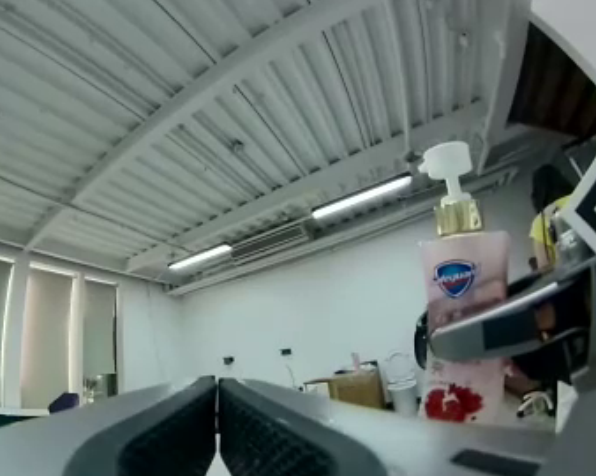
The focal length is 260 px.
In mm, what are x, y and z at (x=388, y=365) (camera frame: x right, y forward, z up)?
(1331, 3607, -1742)

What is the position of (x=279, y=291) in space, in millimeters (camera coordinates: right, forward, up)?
(-311, 4763, -964)

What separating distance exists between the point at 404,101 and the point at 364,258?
2674mm

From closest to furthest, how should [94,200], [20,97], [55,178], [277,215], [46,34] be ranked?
1. [46,34]
2. [20,97]
3. [55,178]
4. [94,200]
5. [277,215]

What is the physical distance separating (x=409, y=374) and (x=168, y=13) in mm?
4601

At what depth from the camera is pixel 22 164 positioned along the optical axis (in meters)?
1.63

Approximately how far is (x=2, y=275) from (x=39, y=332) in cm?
102.8

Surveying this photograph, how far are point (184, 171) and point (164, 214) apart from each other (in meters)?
0.92

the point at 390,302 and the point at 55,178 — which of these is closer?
the point at 55,178

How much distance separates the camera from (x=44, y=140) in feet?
5.11

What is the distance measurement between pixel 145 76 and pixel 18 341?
3.79m

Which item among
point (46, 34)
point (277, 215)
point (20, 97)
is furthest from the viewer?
point (277, 215)

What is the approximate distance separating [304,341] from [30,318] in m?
4.37

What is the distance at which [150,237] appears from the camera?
3.37 metres

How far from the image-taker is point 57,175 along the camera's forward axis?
1.95m

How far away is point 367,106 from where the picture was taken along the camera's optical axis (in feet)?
8.17

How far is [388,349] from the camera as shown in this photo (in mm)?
3946

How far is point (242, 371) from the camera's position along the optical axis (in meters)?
4.54

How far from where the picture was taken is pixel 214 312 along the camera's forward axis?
200.17 inches

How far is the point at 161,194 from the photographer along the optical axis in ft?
9.20

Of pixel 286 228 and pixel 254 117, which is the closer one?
pixel 254 117

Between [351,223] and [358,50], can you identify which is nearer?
[358,50]

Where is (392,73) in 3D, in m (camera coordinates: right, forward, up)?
(0.883, 2.193, 1.411)
